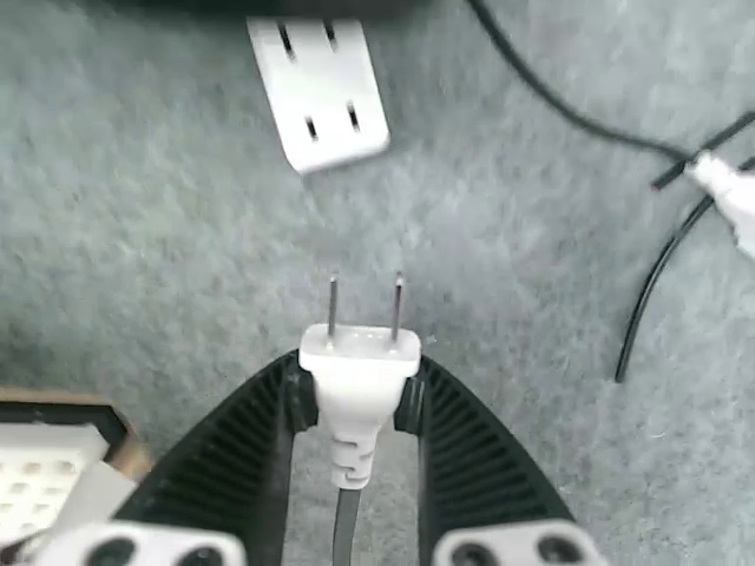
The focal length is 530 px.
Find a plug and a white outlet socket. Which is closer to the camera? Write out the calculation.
Plug: pixel (360, 366), depth ≈ 11.0 cm
White outlet socket: pixel (315, 65), depth ≈ 14.3 cm
Compare the depths: 11.0 < 14.3
Closer: plug
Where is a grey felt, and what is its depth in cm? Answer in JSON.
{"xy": [169, 252], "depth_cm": 17.2}
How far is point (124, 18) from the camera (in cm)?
15.0
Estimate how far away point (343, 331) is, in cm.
11.9
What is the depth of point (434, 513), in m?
0.081
